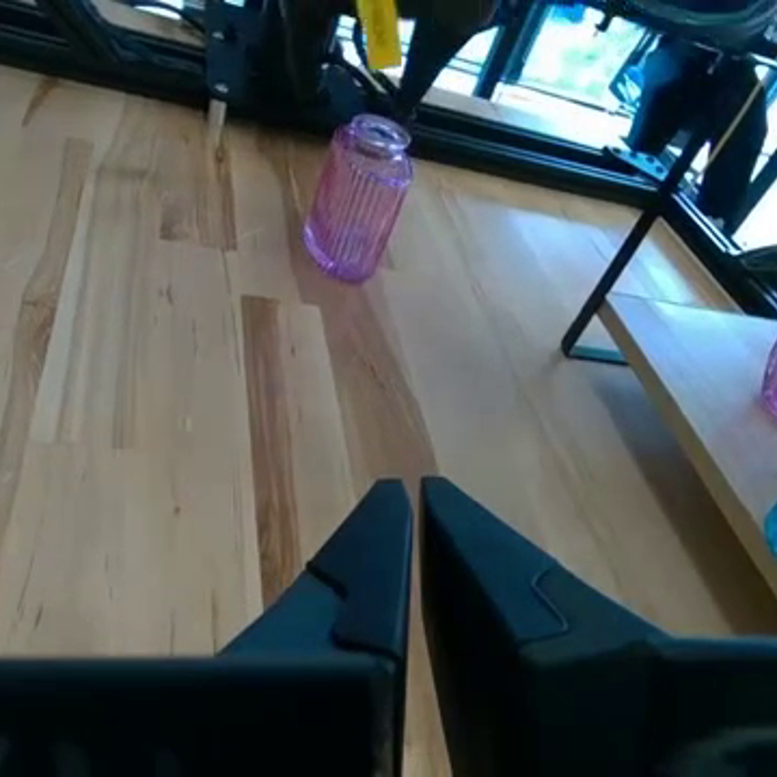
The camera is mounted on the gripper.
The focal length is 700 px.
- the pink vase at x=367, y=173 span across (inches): 1.9
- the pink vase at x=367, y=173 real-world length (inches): 3.6
